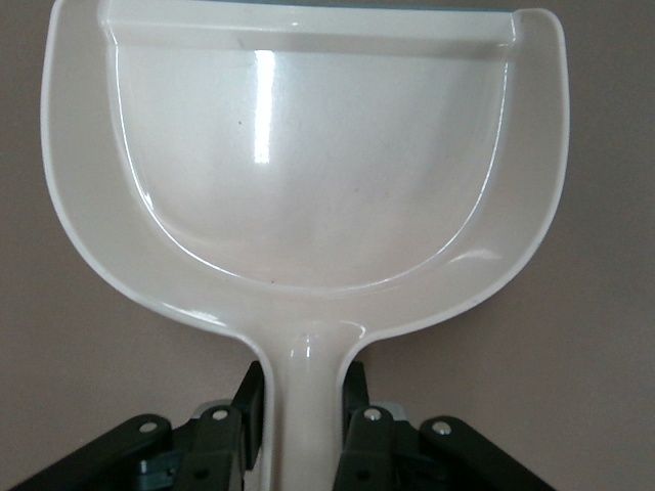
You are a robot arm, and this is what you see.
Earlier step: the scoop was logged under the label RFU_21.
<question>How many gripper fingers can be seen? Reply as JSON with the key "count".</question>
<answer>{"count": 2}</answer>
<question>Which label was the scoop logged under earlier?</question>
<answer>RFU_21</answer>
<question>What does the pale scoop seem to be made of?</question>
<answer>It seems to be made of smooth, glossy plastic.</answer>
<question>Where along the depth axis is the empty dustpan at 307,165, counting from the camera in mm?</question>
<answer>218 mm.</answer>
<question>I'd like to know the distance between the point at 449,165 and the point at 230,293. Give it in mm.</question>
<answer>136 mm.</answer>
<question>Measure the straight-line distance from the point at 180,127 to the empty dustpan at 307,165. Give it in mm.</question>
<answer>72 mm.</answer>
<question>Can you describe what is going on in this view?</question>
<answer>A black two-fingered gripper is at the bottom of the view, with its fingers on either side of the handle of a shiny, pale, scoop-shaped object that looks like a dustpan. The scoop has a raised, curved rim and looks empty apart from a few tiny specks. Behind it is a plain brownish-grey surface.</answer>
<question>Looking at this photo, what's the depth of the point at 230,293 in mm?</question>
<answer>191 mm.</answer>
